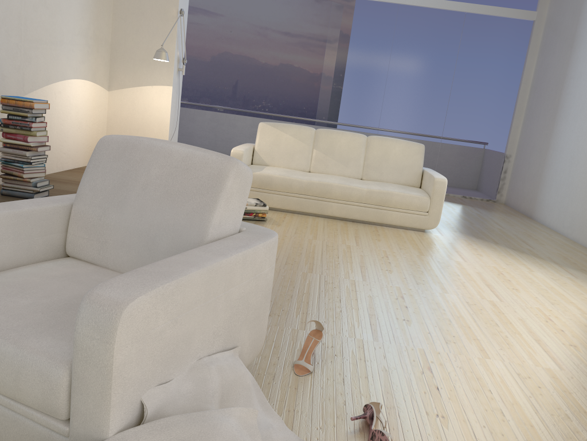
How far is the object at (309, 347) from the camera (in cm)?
215.1
